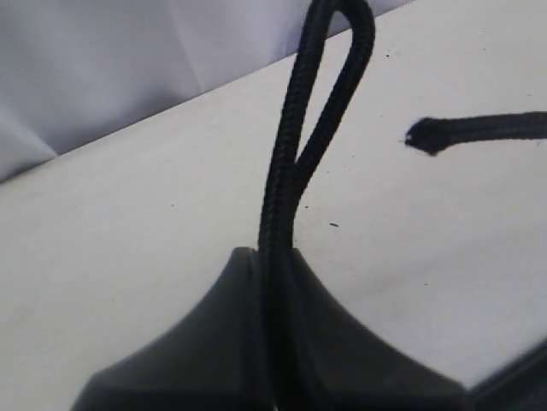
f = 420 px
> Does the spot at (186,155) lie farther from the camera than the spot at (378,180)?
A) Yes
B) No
A
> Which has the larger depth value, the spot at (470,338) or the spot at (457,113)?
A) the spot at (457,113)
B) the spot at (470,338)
A
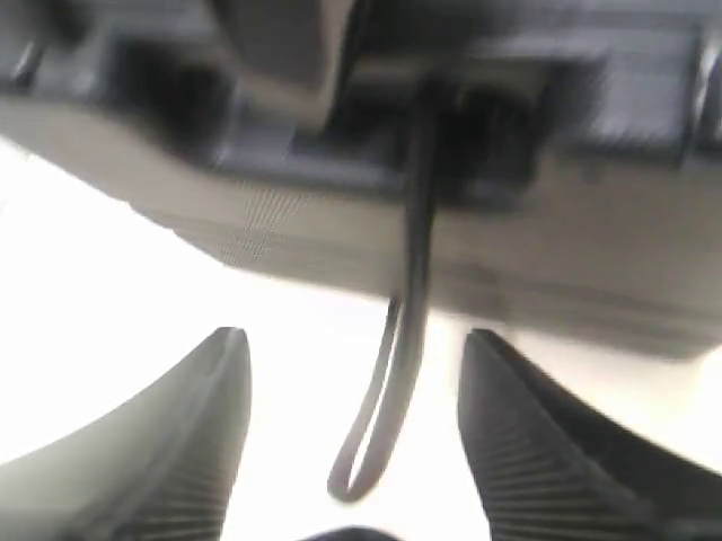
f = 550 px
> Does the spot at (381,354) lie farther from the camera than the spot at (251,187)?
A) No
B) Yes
B
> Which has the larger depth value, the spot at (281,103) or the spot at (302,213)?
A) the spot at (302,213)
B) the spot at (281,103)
A
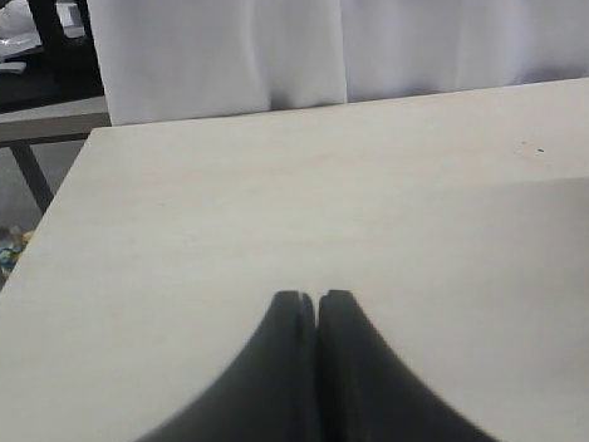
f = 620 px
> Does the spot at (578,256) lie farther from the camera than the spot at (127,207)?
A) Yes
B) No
B
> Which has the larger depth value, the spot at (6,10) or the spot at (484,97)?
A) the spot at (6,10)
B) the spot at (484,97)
A
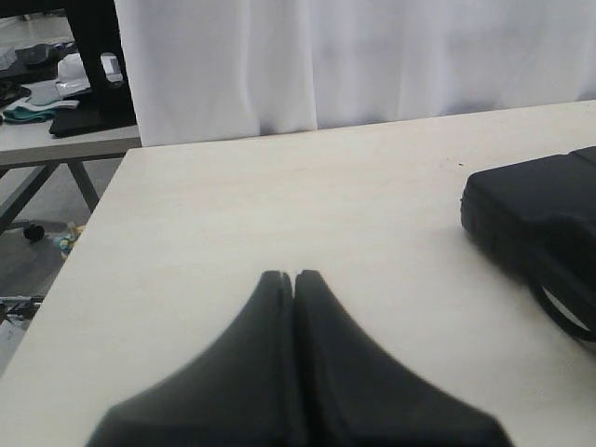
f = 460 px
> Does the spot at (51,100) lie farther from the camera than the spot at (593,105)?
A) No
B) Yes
B
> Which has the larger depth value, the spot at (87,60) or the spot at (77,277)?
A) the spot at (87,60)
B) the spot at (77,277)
A
